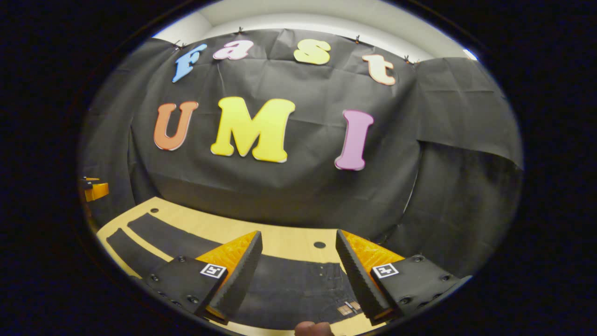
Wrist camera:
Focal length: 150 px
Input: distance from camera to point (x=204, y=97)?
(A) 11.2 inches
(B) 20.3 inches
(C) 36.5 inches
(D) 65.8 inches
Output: (B) 20.3 inches
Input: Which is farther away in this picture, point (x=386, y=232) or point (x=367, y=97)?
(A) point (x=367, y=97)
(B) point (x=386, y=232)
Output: (B) point (x=386, y=232)
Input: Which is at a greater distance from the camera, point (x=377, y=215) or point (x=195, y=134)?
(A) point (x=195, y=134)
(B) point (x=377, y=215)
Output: (B) point (x=377, y=215)
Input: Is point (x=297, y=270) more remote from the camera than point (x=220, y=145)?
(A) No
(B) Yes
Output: (A) No
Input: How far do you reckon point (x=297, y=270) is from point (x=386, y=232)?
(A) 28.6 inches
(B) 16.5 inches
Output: (A) 28.6 inches
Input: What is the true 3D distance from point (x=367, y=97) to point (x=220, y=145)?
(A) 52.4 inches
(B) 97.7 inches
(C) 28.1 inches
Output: (C) 28.1 inches
